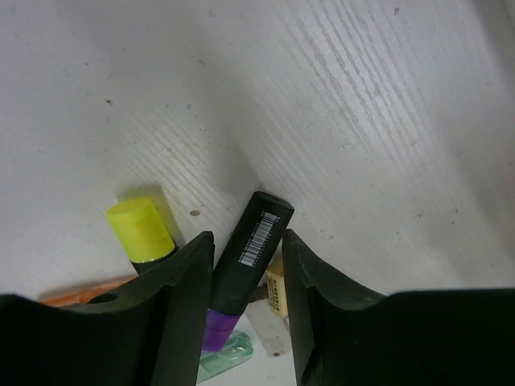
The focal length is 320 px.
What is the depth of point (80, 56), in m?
0.138
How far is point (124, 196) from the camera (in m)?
0.171
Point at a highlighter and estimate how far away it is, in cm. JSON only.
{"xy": [253, 243], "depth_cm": 16.9}
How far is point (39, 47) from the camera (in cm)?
13.6
